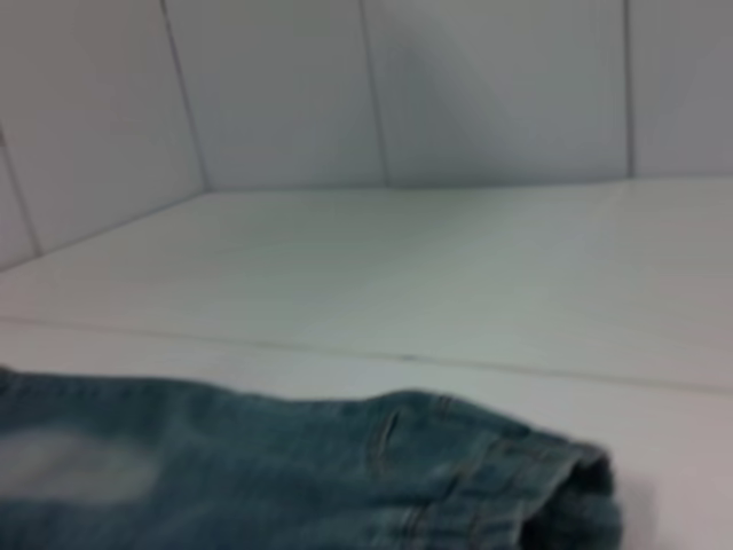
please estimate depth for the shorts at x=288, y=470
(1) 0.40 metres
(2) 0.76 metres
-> (1)
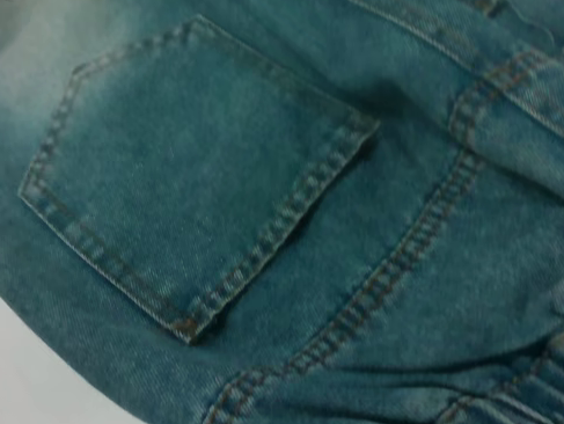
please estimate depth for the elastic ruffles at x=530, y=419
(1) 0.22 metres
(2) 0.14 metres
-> (1)
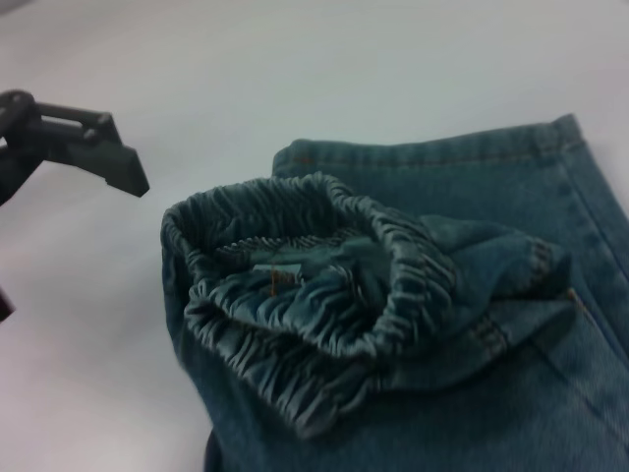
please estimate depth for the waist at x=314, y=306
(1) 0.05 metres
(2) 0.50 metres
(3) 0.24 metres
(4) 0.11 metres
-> (3)
